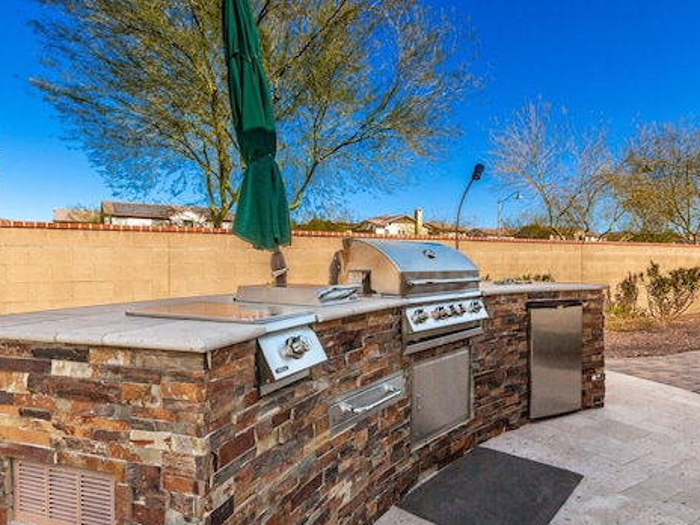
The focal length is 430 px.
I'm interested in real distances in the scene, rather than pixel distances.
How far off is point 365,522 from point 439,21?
875cm

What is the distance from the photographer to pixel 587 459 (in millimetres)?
3185

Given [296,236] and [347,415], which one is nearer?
[347,415]

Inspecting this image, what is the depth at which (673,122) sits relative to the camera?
14.3m

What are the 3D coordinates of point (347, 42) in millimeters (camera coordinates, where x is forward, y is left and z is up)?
(7723, 38, 3948)

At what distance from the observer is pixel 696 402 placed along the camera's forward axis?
4488 mm

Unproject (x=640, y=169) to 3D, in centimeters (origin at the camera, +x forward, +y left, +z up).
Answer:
(1432, -973, 311)

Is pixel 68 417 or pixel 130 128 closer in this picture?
pixel 68 417

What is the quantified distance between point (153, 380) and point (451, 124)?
8.61 meters

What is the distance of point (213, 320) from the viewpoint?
5.63ft

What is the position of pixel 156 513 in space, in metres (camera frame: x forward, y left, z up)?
(1.40, 0.63, -0.81)

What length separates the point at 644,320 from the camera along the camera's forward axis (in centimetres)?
955

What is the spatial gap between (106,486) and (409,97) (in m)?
8.35

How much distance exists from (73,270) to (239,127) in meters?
4.63

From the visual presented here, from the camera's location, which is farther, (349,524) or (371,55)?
(371,55)

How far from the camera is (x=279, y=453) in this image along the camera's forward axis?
173 centimetres

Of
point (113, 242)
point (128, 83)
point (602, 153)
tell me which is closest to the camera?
point (113, 242)

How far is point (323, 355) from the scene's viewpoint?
1.87 m

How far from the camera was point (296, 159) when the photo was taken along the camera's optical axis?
8.56 m

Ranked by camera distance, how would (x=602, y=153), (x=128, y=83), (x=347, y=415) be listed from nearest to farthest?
1. (x=347, y=415)
2. (x=128, y=83)
3. (x=602, y=153)

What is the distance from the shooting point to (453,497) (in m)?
2.67

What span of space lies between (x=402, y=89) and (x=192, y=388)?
824 centimetres

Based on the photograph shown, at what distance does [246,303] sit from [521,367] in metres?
2.57
